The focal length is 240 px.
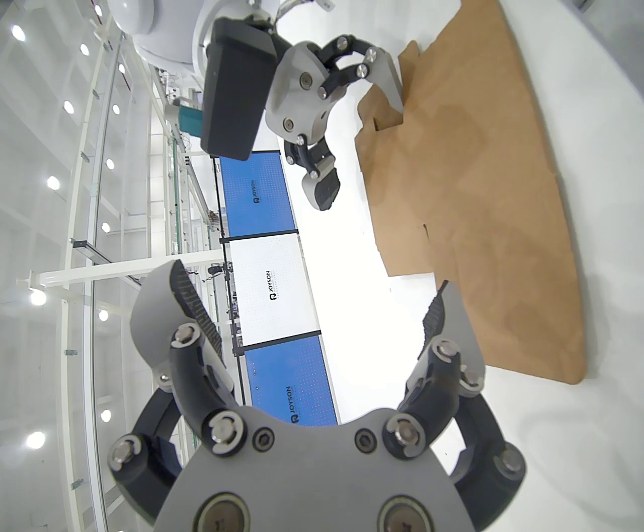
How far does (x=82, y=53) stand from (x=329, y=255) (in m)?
7.954

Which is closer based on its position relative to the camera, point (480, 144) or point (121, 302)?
point (480, 144)

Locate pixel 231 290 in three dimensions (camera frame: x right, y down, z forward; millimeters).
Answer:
(-1065, 242, 3135)

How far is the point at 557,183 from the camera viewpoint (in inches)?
4.21

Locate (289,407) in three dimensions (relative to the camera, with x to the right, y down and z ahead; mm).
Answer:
(-274, 1550, 2732)

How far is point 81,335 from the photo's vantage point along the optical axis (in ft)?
11.140

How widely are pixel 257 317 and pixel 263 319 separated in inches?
3.07

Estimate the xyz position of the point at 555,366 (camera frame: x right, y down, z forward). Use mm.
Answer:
(126, 48, 116)

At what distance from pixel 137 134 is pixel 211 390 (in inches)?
314.28

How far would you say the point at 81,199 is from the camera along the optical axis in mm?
3832

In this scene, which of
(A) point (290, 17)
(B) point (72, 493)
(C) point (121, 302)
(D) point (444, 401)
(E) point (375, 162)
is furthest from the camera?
(C) point (121, 302)

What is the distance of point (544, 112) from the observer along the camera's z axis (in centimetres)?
10.6

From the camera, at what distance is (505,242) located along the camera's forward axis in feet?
0.442

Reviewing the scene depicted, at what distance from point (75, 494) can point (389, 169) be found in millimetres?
5136

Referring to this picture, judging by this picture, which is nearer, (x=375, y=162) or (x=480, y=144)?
(x=480, y=144)

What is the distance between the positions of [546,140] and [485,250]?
0.064 meters

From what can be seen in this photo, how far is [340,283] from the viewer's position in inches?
16.54

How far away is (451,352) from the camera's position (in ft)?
0.270

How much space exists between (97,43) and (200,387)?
27.615 ft

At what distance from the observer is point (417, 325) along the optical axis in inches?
8.99

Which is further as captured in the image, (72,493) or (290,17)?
(72,493)

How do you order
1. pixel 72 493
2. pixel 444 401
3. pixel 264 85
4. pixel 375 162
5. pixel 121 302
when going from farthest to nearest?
pixel 121 302
pixel 72 493
pixel 375 162
pixel 264 85
pixel 444 401

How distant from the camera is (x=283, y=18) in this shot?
1.581ft
